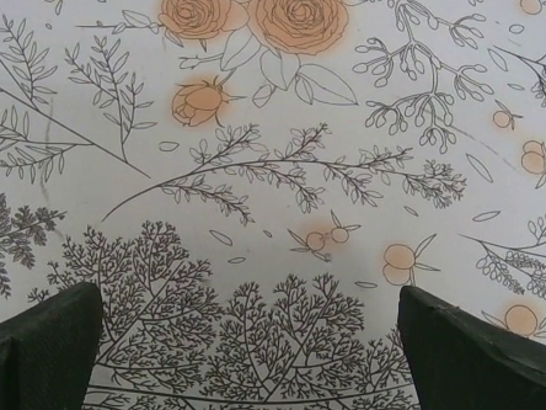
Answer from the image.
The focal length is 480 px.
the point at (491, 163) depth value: 188 mm
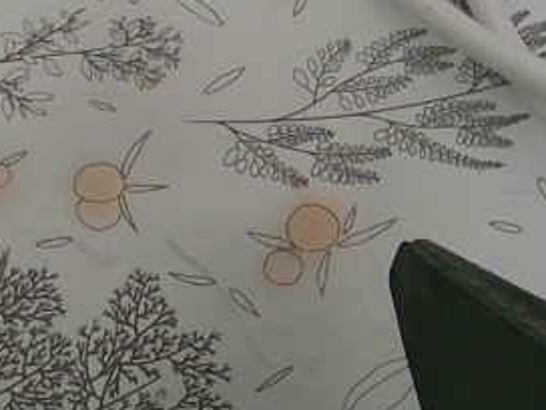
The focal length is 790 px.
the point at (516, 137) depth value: 190 mm
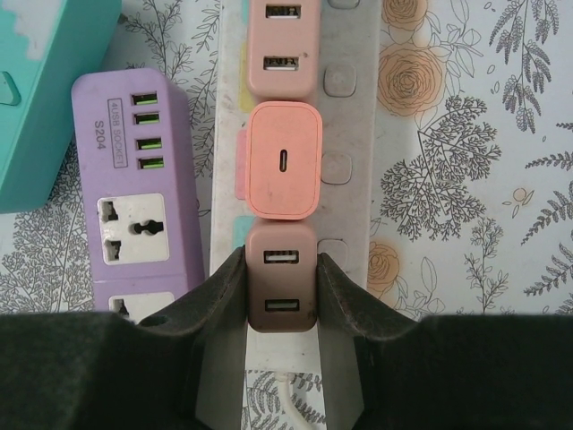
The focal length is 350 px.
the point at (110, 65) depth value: 201 mm
